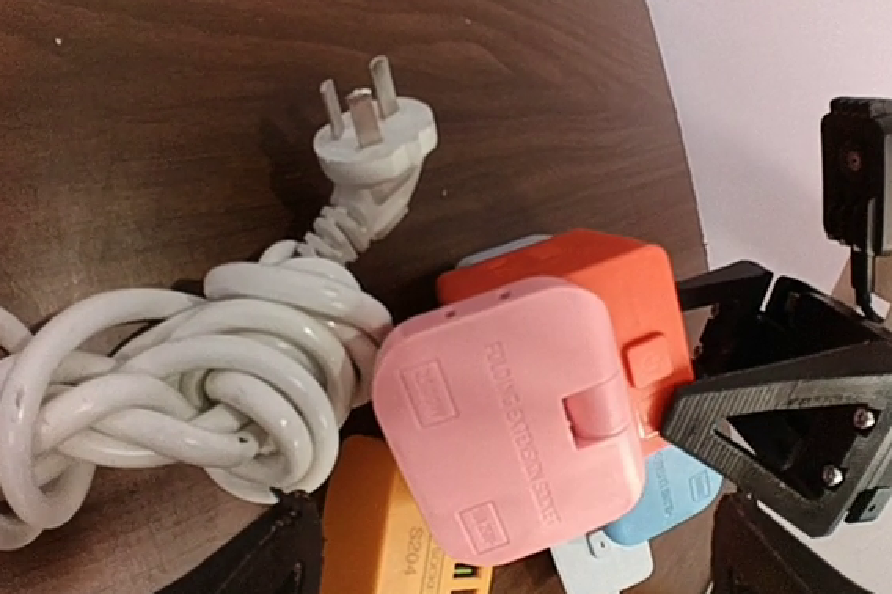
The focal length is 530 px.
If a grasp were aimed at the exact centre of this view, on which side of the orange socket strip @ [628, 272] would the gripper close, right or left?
Left
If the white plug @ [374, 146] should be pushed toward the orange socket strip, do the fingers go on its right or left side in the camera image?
Left
